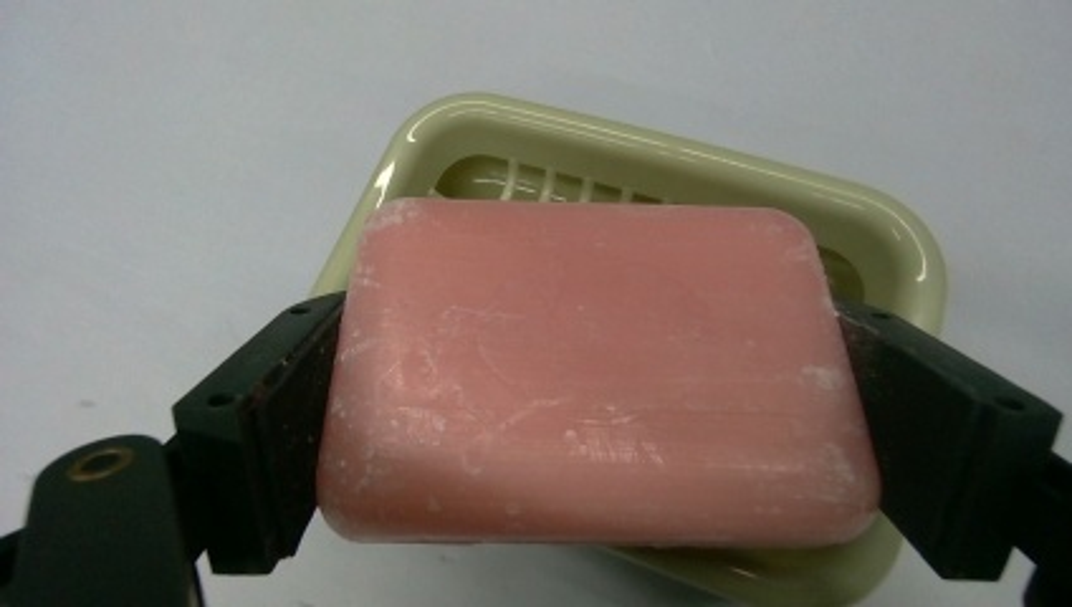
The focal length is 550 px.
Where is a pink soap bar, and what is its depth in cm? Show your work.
Location: (592, 388)
Edge pixels: (334, 368), (849, 378)
Span in the image = √((849 − 334)² + (378 − 368)²) = 515 px
Actual span ≈ 7.1 cm
Distance = focal length × actual span / span in the image = 550 × 7.1 / 515 = 7.6 cm
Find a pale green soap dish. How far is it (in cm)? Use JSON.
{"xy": [486, 145], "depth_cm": 13.8}
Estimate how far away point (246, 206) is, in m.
0.170
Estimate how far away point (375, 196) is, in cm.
13.0
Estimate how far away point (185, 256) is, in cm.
16.7
